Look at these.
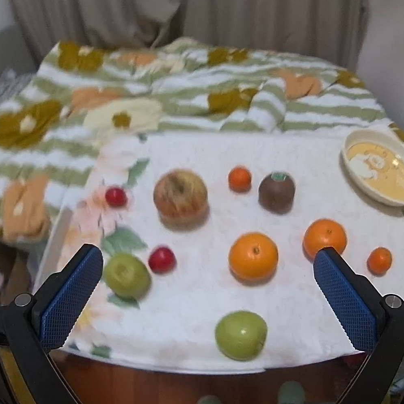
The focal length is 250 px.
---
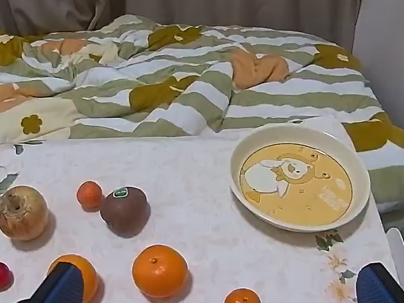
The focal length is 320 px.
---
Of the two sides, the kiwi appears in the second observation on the left.
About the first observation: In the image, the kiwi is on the right.
